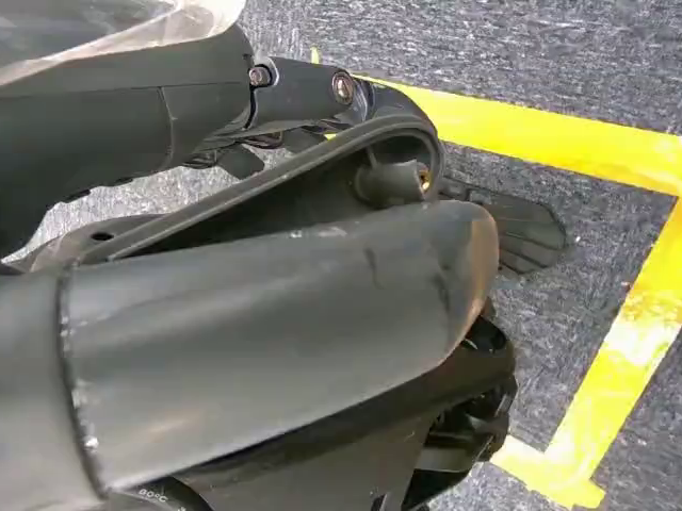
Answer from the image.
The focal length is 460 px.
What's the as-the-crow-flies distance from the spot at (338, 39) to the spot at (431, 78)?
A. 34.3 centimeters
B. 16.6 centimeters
B
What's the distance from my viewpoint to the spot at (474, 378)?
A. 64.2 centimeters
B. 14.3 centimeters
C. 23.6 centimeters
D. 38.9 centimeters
C
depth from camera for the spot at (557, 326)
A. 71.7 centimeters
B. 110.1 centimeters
A
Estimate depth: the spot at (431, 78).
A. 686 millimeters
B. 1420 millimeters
A
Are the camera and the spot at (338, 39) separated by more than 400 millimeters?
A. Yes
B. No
A
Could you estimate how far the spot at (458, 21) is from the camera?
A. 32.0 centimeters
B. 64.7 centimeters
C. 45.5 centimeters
B
